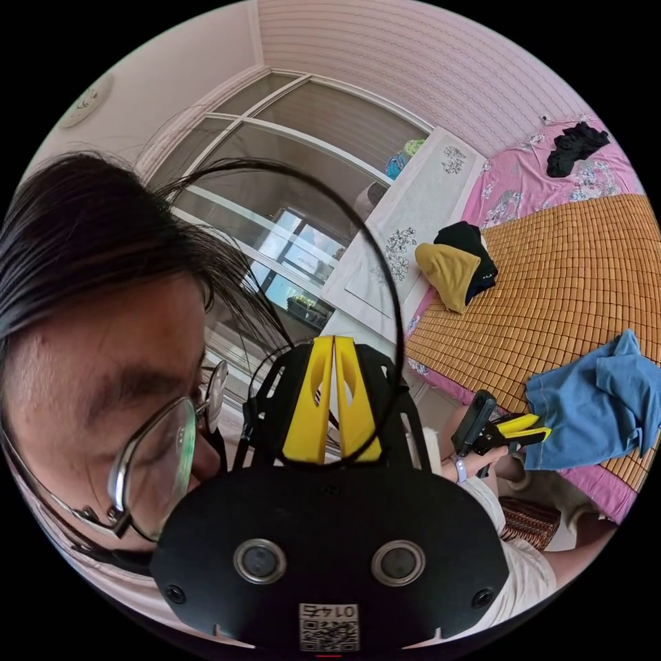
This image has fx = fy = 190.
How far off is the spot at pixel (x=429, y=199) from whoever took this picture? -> The z-distance from the camera to the spot at pixel (x=429, y=199) is 39.9in.
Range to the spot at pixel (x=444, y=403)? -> The spot at pixel (x=444, y=403) appears at a camera distance of 45.3in.
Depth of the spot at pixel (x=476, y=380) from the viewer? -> The camera's distance to the spot at pixel (x=476, y=380) comes out to 21.3in.
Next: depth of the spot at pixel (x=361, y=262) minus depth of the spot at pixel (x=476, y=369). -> The camera's distance to the spot at pixel (x=361, y=262) is greater than its distance to the spot at pixel (x=476, y=369) by 20.9in.
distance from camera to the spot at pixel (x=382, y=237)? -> Looking through the camera, the spot at pixel (x=382, y=237) is about 41.8in away.
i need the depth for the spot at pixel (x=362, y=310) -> The scene depth at the spot at pixel (x=362, y=310) is 44.8in.
